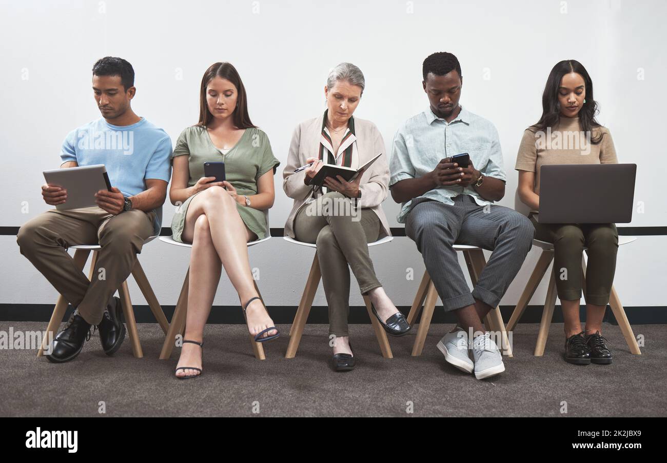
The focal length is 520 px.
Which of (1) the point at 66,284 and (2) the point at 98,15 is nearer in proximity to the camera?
(1) the point at 66,284

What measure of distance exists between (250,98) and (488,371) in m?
1.96

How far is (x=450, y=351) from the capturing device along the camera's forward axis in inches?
80.7

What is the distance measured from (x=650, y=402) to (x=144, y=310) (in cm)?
247

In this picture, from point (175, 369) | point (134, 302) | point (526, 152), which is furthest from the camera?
point (134, 302)

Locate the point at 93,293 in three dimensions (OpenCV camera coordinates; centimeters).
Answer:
(-99, 25, 214)

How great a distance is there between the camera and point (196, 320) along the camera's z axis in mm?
2035

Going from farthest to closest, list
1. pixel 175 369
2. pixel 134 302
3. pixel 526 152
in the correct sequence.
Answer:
pixel 134 302
pixel 526 152
pixel 175 369

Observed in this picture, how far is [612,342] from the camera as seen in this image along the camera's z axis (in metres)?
2.56

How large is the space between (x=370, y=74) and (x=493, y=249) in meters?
1.31

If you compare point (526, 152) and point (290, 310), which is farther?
point (290, 310)

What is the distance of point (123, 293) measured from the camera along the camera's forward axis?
2.27 m

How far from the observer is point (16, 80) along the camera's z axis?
2.94m

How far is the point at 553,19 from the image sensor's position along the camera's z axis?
296 centimetres

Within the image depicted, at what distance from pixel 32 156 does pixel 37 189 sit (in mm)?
195

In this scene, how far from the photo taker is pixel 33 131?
296cm

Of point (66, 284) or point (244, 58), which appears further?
point (244, 58)

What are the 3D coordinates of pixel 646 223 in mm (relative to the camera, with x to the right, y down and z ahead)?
(1824, -48, 3021)

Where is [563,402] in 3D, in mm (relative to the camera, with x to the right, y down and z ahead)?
(774, 574, 1744)

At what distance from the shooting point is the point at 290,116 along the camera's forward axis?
297cm

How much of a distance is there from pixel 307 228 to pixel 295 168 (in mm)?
341

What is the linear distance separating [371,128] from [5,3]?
7.26ft

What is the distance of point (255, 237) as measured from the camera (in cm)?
229
